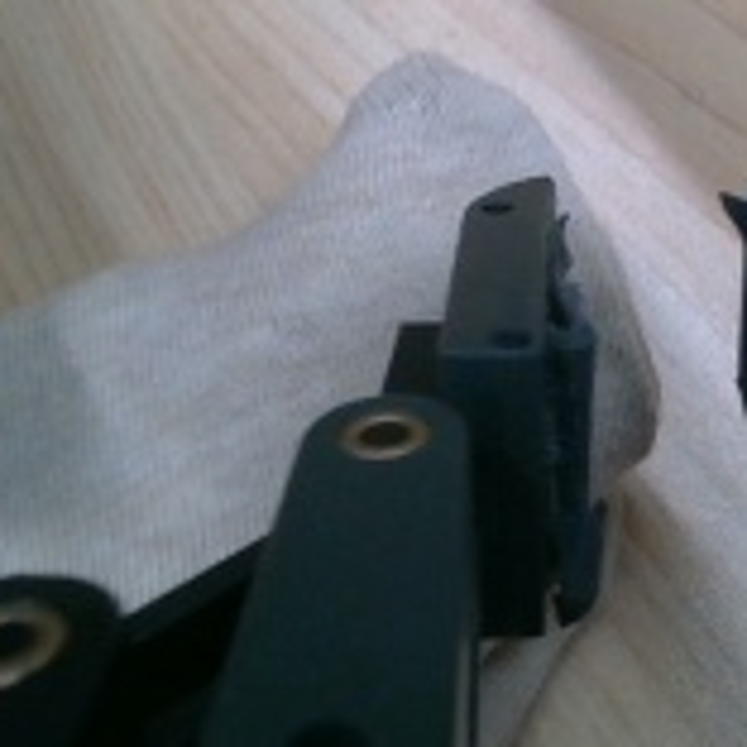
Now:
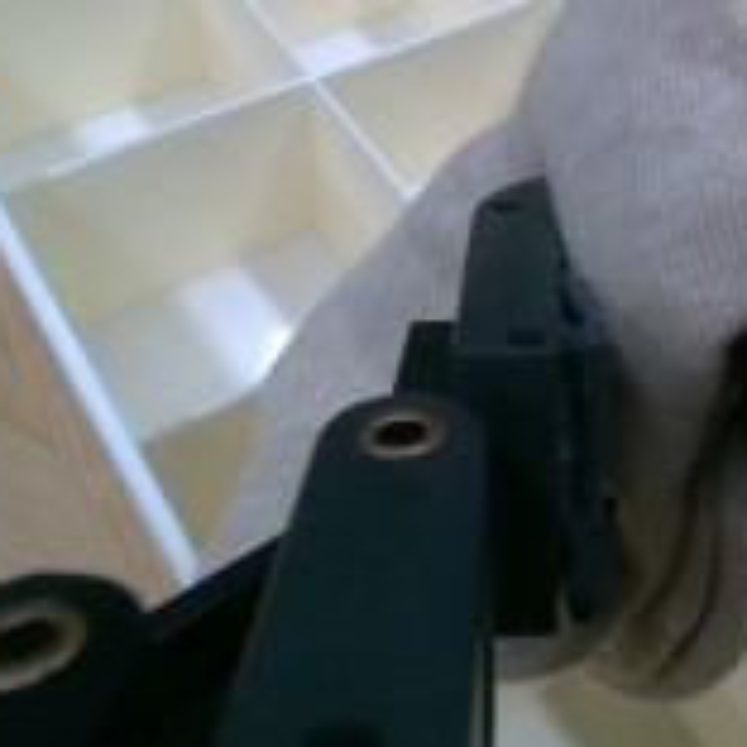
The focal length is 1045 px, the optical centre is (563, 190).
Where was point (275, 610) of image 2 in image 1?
on the gripper
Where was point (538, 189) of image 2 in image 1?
on the gripper
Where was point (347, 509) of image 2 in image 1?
on the gripper
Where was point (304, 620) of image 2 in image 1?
on the gripper
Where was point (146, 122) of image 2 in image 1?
out of view
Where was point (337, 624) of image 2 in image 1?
on the gripper
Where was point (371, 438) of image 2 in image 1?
on the gripper
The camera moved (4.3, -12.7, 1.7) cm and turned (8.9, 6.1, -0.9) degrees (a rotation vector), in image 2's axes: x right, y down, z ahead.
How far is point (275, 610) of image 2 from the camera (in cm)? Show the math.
In image 1: it moves with the camera, so can't triangulate
Depth by eye ≈ 5.4 cm
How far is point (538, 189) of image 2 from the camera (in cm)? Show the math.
In image 1: it moves with the camera, so can't triangulate
Depth by eye ≈ 10.1 cm
